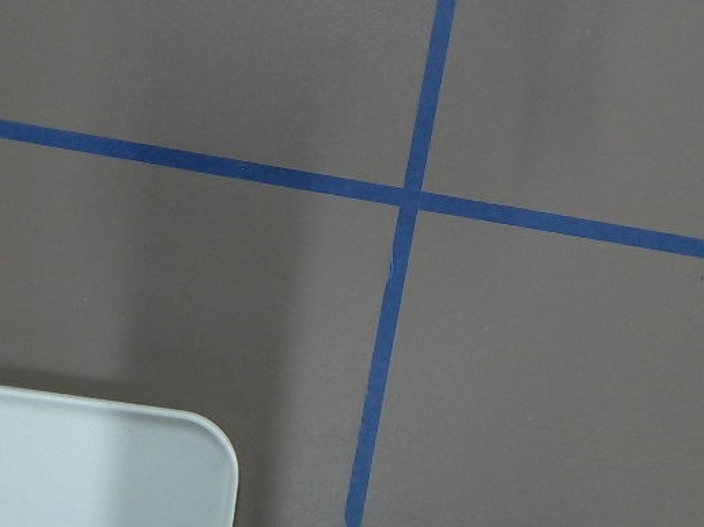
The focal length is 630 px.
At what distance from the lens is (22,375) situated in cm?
35.3

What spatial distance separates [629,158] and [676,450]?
16.6 cm

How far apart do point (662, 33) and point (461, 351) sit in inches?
8.07

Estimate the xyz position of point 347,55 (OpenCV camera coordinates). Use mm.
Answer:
(-3, -113, 337)

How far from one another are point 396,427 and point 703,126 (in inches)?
9.31

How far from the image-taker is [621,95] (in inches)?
13.28

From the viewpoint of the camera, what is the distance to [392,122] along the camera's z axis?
34.0 centimetres

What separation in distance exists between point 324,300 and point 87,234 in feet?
0.44

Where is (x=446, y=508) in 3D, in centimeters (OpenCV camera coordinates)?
(5.3, 13.8, 35.7)

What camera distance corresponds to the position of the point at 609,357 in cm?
34.9

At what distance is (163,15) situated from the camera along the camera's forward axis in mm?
336

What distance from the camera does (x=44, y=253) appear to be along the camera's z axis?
0.35 m

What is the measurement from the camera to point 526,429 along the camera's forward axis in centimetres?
35.3

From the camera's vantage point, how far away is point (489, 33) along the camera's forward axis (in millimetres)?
335

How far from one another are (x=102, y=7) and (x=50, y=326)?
177 mm

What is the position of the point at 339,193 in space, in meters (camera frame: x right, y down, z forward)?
(-0.007, -0.038, 0.343)

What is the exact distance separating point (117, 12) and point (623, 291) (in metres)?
0.32

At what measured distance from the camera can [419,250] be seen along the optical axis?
345 mm
